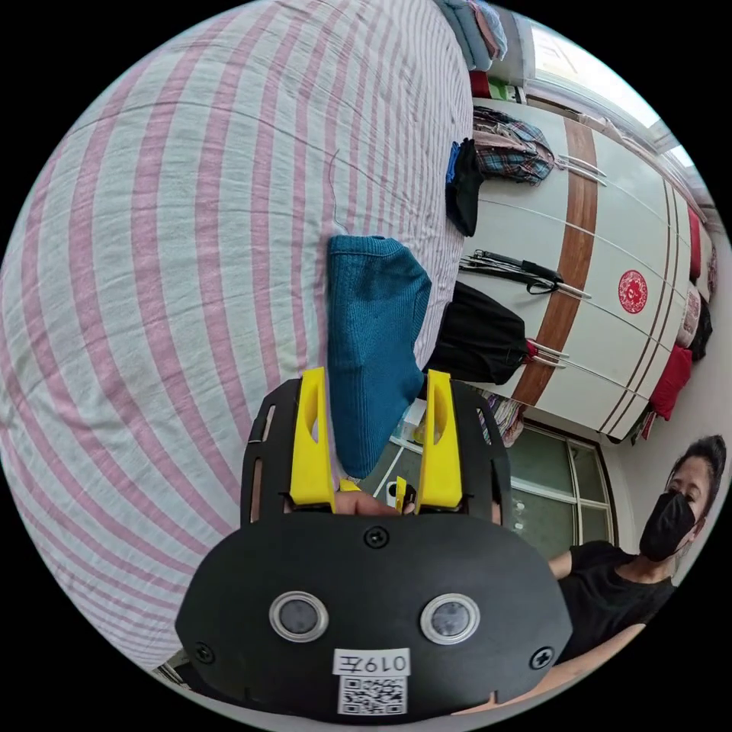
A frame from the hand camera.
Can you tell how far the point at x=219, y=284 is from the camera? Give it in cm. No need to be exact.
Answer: Around 9 cm.
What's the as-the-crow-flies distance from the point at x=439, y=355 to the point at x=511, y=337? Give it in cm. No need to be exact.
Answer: Around 47 cm.
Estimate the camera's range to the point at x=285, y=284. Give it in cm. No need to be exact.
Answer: Around 13 cm.
